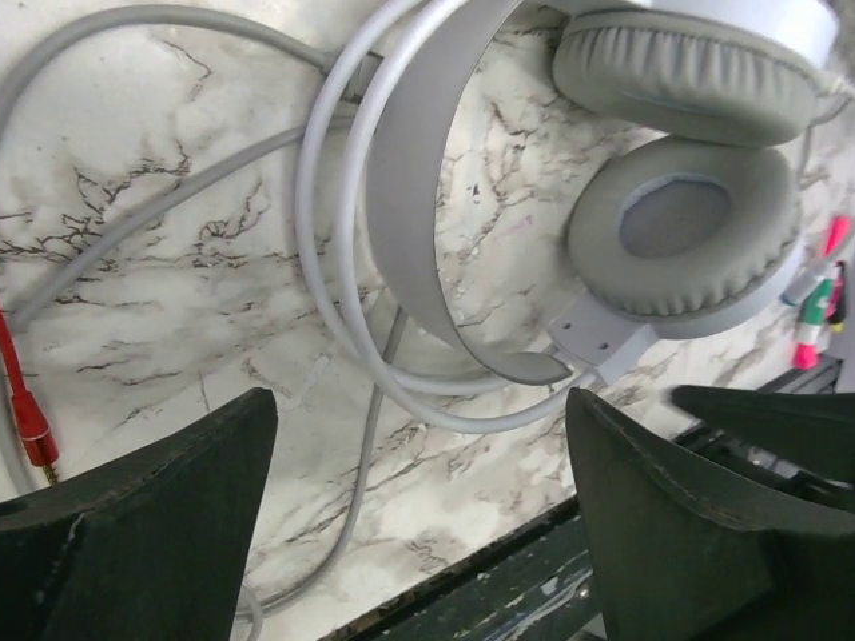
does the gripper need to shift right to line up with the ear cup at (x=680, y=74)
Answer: Yes
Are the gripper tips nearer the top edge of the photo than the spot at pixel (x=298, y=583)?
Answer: Yes.
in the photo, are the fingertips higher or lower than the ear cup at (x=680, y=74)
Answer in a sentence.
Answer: In the photo, the fingertips appear lower than the ear cup at (x=680, y=74).
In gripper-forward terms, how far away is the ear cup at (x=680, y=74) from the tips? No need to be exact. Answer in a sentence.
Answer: Only counting the approach direction, the ear cup at (x=680, y=74) is forward of the fingertip plane by 11 cm.
